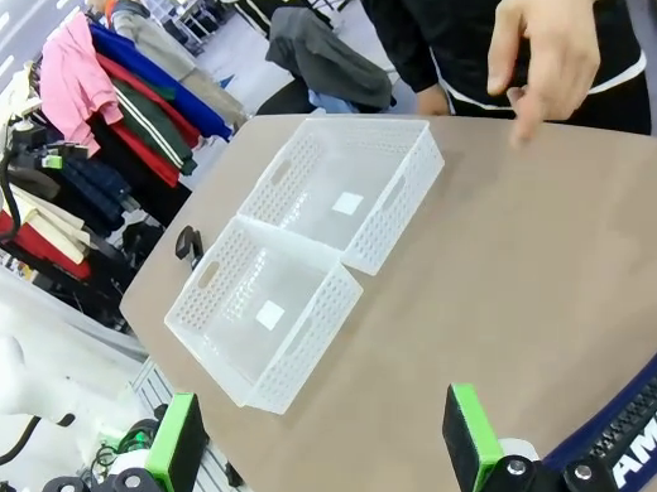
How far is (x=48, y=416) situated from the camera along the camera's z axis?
812 mm

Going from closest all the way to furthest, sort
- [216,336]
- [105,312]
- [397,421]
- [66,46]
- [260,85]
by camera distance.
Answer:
[397,421]
[216,336]
[66,46]
[105,312]
[260,85]

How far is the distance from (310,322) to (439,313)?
149 mm

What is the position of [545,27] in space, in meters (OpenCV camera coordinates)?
(0.167, -0.170, 0.298)

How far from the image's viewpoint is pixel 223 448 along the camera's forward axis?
581 mm

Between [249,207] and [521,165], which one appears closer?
[521,165]

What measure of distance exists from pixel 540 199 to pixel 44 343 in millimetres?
2051

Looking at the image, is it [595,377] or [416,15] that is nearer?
[595,377]

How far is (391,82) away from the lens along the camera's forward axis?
8.491 feet

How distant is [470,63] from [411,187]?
9.49 inches

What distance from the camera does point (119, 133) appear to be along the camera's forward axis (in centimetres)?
180.8

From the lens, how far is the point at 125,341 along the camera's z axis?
93.80 inches

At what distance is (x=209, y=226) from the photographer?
96.2cm

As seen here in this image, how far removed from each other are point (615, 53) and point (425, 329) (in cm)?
46.2

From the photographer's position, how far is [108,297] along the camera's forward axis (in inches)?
102.48

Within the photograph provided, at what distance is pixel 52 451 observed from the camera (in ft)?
5.897

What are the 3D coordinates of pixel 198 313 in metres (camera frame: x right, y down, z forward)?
(-0.216, 0.112, 0.740)

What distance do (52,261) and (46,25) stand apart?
3728 millimetres

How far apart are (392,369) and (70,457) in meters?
2.126

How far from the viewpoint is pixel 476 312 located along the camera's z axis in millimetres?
469

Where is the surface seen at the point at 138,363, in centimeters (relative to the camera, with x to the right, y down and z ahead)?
(-99.4, 61.0, 220.1)

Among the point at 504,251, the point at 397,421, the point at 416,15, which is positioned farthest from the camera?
the point at 416,15

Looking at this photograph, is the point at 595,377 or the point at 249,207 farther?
the point at 249,207
